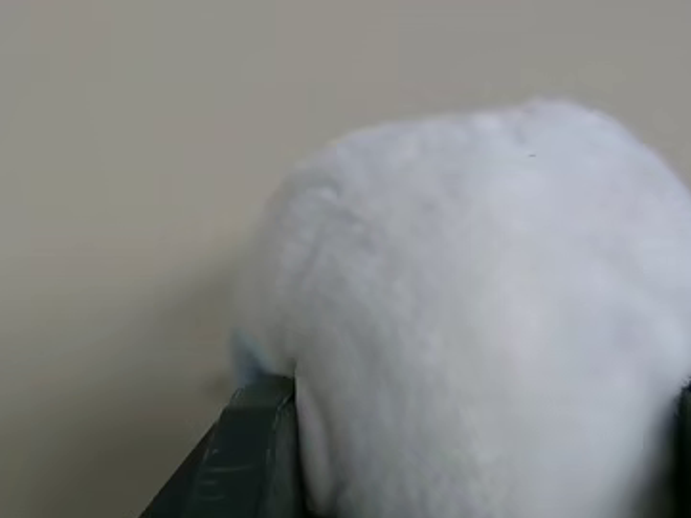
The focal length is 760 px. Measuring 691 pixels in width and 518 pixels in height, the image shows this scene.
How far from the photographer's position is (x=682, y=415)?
80 millimetres

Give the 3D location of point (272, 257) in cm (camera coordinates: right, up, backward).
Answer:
(-0.8, 0.0, -8.9)

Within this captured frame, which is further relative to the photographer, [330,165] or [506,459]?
[330,165]

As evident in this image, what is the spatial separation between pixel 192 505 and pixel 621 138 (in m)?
0.07

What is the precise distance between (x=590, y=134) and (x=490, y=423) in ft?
0.14

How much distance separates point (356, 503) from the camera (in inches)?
2.99

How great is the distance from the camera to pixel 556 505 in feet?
0.23

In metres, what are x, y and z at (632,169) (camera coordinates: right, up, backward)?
(0.036, 0.011, -0.092)

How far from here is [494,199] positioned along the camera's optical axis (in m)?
0.08

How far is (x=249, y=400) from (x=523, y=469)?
1.19 inches

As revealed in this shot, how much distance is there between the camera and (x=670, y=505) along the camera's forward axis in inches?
3.09

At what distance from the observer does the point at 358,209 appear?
8.5 cm

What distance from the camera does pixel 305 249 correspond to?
0.09 meters

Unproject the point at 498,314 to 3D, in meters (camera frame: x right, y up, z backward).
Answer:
(0.015, -0.006, -0.074)

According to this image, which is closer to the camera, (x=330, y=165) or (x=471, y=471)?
(x=471, y=471)

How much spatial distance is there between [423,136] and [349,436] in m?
0.04

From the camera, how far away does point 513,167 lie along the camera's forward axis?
0.284ft

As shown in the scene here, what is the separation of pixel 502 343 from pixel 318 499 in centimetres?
2.6

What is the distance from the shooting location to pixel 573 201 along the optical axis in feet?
0.28
